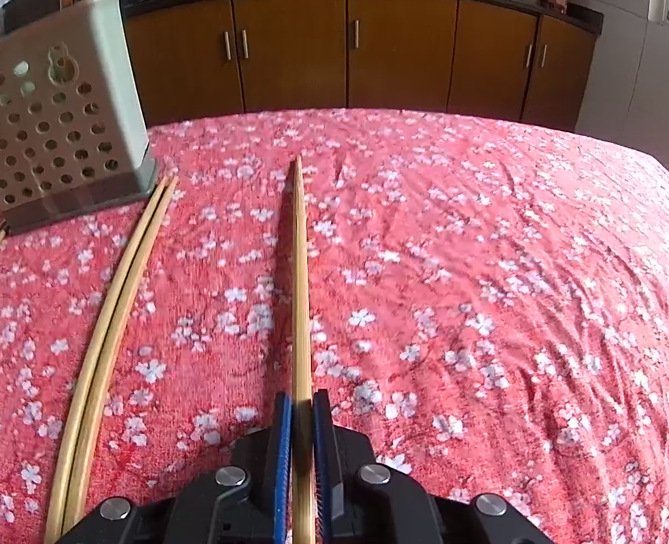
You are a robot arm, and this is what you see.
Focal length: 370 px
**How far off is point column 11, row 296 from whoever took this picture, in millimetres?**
It's roughly 166 millimetres from the lens.

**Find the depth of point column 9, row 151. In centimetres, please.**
16.9 centimetres or so.

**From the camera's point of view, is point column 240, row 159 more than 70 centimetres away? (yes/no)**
no

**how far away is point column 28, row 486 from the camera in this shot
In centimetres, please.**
Looks like 9.4 centimetres.

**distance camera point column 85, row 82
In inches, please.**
The depth is 6.4 inches.

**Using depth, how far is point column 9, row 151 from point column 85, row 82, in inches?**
roughly 3.0 inches

